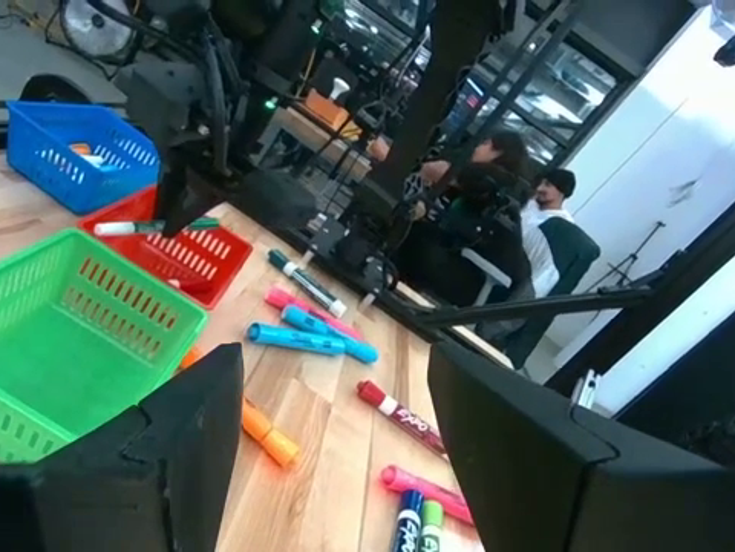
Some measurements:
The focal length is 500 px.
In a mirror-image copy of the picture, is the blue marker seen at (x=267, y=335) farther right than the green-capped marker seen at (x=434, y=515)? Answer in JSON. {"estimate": "yes"}
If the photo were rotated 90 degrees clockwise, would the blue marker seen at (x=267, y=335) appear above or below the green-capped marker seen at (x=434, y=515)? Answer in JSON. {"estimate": "above"}
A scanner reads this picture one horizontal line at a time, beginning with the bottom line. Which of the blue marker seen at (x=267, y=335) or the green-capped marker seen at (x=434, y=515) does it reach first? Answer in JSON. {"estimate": "the green-capped marker"}
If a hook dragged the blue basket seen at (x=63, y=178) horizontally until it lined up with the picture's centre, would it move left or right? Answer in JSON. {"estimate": "right"}
